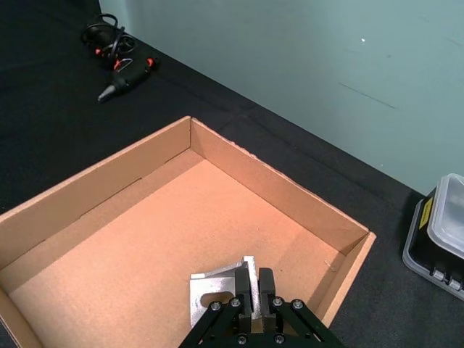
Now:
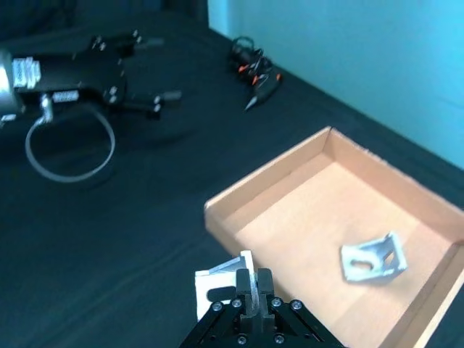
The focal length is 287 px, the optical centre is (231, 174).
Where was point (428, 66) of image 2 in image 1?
[325, 53]
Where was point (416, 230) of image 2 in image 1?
[296, 240]
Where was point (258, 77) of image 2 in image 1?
[120, 61]
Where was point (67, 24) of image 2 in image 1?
out of view
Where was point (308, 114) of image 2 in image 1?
[183, 105]
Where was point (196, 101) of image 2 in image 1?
[33, 92]
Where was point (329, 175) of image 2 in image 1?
[194, 177]
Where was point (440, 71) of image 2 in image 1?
[336, 59]
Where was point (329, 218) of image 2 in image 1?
[182, 236]
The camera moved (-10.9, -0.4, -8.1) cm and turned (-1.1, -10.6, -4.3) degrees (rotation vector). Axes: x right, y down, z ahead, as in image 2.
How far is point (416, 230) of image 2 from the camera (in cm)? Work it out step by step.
Same point in image 1: (296, 240)
Lens distortion: small
With the camera's turn undone = (296, 240) rotated by (1.1, 10.6, 4.3) degrees = (349, 245)
Parallax in x = 349 − 416 = -67 px
Pixels from centre = 349 − 231 = 118 px
Depth = (focal length × move right − pixels from centre × move ahead) / parallax = (287 × (-10.9) − 118 × (-8.1)) / (-67) = (-3128.3 − (-955.8)) / (-67) = -2172.5 / (-67) = 32.4 cm
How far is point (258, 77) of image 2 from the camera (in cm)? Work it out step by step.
Same point in image 1: (120, 61)
Lens distortion: small
With the camera's turn undone = (120, 61) rotated by (1.1, 10.6, 4.3) degrees = (185, 55)
Parallax in x = 185 − 258 = -73 px
Pixels from centre = 185 − 231 = -46 px
Depth = (focal length × move right − pixels from centre × move ahead) / parallax = (287 × (-10.9) − (-46) × (-8.1)) / (-73) = (-3128.3 − 372.6) / (-73) = -3500.9 / (-73) = 48.0 cm
